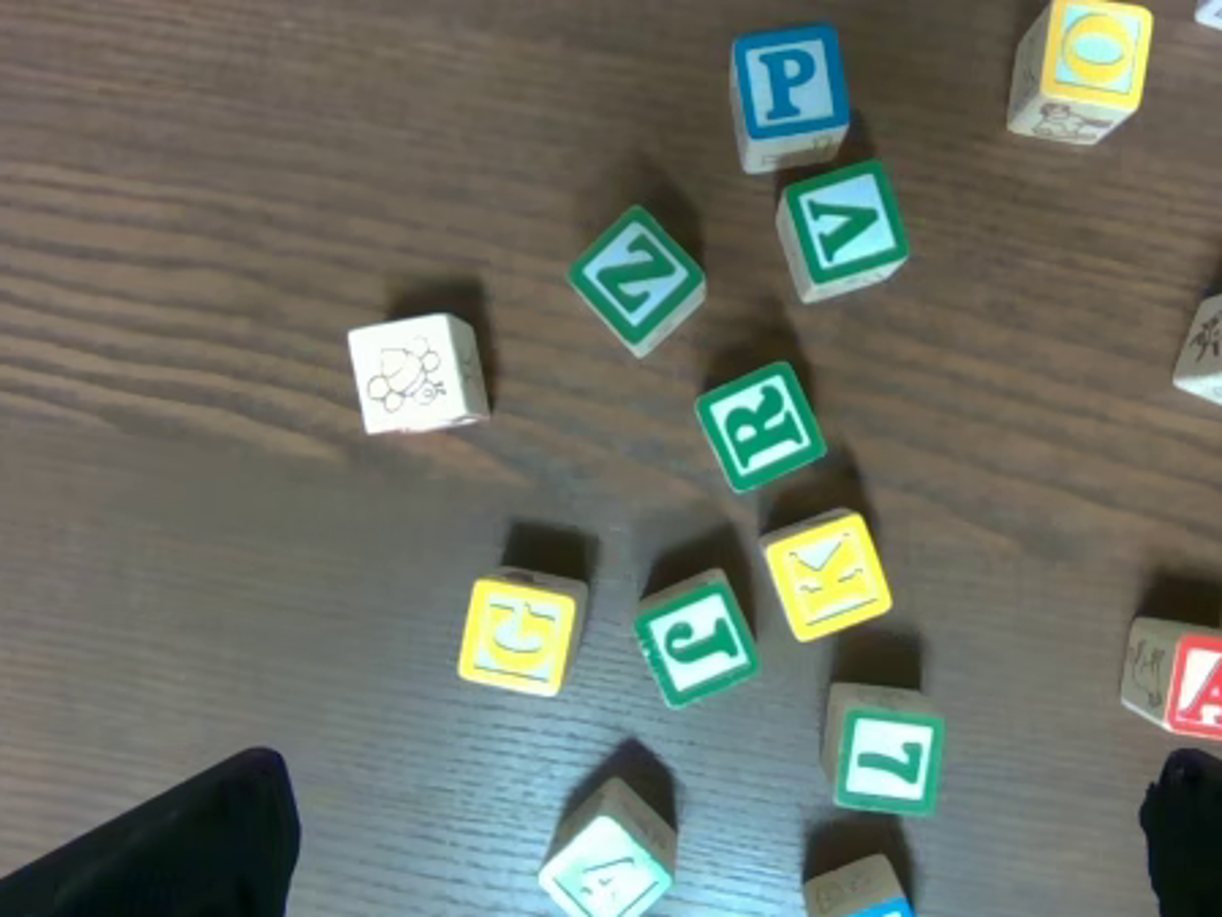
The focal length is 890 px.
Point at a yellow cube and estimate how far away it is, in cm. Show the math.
Position in the image: (820, 553)
Edge pixels: (808, 522), (847, 626)
Size in the image = √((847 - 808)² + (626 - 522)²) = 111 px
Actual size ≈ 3.2 cm
Depth = focal length · actual size / size in the image = 890 · 3.2 / 111 = 25.7 cm
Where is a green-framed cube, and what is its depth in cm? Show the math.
Position in the image: (638, 281)
Edge pixels: (598, 240), (680, 322)
Size in the image = √((680 - 598)² + (322 - 240)²) = 116 px
Actual size ≈ 3.3 cm
Depth = focal length · actual size / size in the image = 890 · 3.3 / 116 = 25.3 cm
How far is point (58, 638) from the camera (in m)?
0.28
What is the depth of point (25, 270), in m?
0.28
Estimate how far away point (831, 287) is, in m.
0.26
